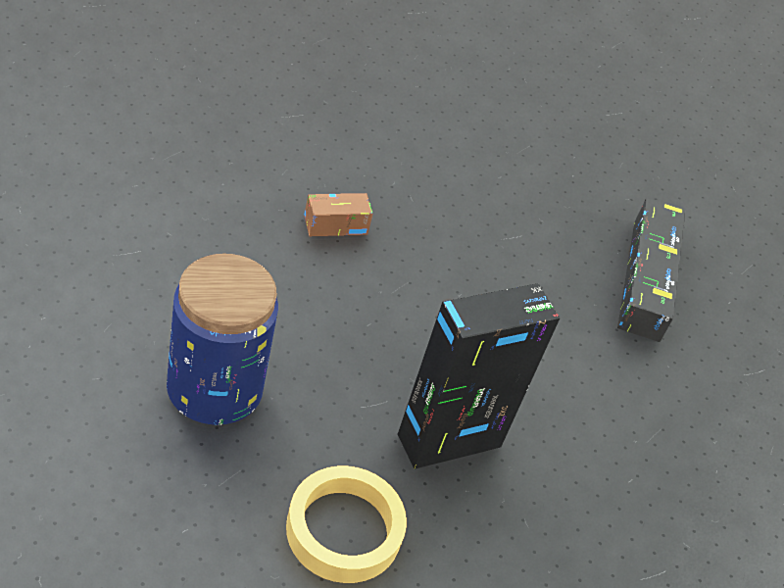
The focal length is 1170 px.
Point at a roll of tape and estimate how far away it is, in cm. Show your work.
Pixel: (330, 560)
Opposite edges: (290, 506), (401, 543)
Apparent size = sqrt((401 - 290)^2 + (543 - 506)^2) = 117 px
Real size ≈ 9.9 cm
Depth = focal length * real size / apparent size = 1170 * 9.9 / 117 = 99.0 cm
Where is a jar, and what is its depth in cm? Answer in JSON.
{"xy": [220, 338], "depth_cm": 96.4}
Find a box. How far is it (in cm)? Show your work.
Pixel: (652, 270)
Opposite edges: (627, 266), (677, 274)
Apparent size = sqrt((677 - 627)^2 + (274 - 266)^2) = 51 px
Real size ≈ 5.4 cm
Depth = focal length * real size / apparent size = 1170 * 5.4 / 51 = 123.9 cm
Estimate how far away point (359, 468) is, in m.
1.026
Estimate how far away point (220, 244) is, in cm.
120.8
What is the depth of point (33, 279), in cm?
112.8
